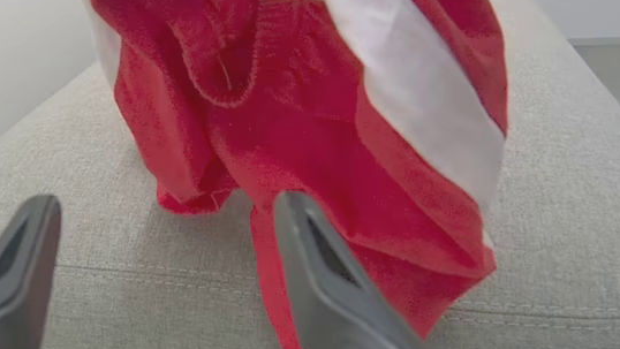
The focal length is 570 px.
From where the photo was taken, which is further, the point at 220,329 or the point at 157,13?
the point at 220,329

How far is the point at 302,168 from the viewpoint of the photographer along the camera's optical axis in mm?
234

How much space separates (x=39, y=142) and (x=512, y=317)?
14.08 inches

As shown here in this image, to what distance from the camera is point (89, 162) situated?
1.283 feet

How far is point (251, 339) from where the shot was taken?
1.007ft

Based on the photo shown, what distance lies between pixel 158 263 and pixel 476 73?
20.2 centimetres

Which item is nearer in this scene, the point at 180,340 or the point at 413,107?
the point at 413,107

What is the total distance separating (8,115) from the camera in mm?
875

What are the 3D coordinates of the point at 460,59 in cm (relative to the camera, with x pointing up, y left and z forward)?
(3.9, -5.0, 20.6)

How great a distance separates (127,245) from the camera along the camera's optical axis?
0.330m

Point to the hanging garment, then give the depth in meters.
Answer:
(277, 60), 0.216 meters

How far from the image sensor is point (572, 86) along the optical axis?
0.479 metres

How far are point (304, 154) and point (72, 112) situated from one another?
0.321m

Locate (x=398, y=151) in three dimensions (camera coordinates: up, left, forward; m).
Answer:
(0.008, -0.028, 0.199)

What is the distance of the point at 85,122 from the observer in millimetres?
449

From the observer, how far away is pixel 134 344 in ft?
1.041

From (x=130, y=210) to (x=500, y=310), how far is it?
21.4 centimetres

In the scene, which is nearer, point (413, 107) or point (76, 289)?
point (413, 107)

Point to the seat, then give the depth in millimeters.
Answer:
(599, 255), 318 millimeters
